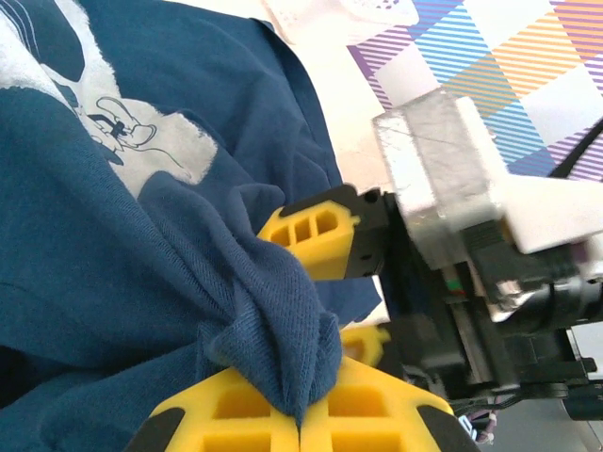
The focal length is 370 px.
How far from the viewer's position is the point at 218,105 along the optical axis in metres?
0.35

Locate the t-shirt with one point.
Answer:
[114,265]

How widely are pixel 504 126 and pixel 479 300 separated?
1.877ft

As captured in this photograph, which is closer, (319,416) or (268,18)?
(319,416)

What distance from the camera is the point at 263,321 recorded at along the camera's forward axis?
0.249 ft

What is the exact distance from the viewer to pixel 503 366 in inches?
5.04

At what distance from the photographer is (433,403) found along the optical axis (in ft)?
0.21

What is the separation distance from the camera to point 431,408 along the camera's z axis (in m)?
0.06

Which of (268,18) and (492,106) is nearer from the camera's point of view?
(268,18)

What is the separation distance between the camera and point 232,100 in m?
0.36

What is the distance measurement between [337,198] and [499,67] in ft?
1.82

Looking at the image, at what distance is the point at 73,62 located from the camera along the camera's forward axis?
25.7 cm

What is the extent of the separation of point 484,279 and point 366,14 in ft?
1.39

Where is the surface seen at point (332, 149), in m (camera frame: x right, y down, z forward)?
(0.044, -0.095, 0.452)

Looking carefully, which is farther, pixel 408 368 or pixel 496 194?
pixel 408 368

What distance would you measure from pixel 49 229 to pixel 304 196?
267 millimetres

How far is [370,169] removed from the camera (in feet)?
1.70

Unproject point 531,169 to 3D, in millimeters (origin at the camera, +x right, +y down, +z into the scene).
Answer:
(388, -94, 603)
